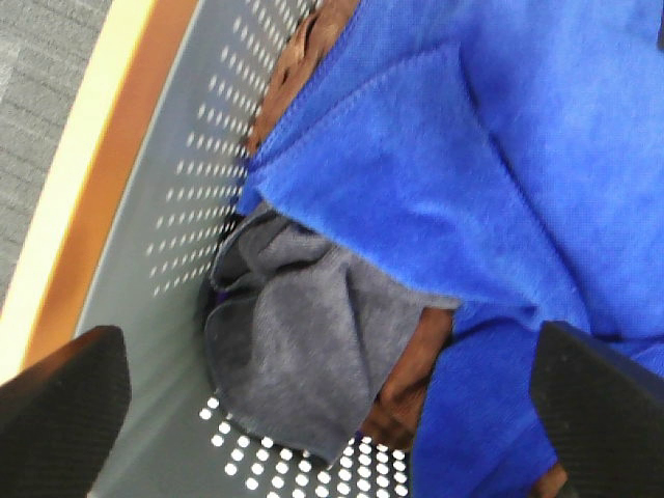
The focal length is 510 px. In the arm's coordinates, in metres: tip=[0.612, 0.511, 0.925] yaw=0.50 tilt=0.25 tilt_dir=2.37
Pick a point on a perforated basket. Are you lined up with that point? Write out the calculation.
Perforated basket: pixel (192, 208)
Spot straight below the gripper: (343, 267)
Error right in the picture ≈ -0.061 m
Error up in the picture ≈ 0.026 m
Picture right, in the arm's axes = (cos(yaw), sin(yaw)) = (cos(0.50), sin(0.50)) = (0.878, 0.479)
Picture up, in the arm's axes = (-sin(yaw), cos(yaw)) = (-0.479, 0.878)
Move = error right * picture right + error up * picture up = -0.061 * (0.878, 0.479) + 0.026 * (-0.479, 0.878) = (-0.066, -0.006) m
New position = tip + move = (0.612, 0.511) + (-0.066, -0.006) = (0.546, 0.505) m
Distance to move = sqrt((-0.066)^2 + (-0.006)^2) = 0.066 m
Lined up (within 0.02 m)? 0.066 >= 0.02, so no
